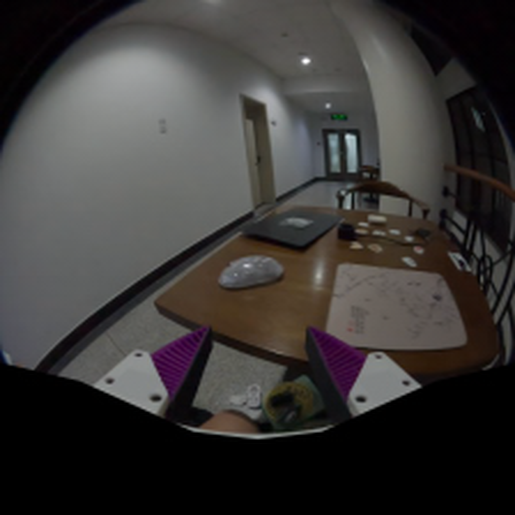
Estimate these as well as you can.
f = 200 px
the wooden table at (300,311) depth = 28.2 cm
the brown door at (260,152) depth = 353.4 cm
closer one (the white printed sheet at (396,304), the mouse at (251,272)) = the white printed sheet
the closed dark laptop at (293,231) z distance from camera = 54.3 cm
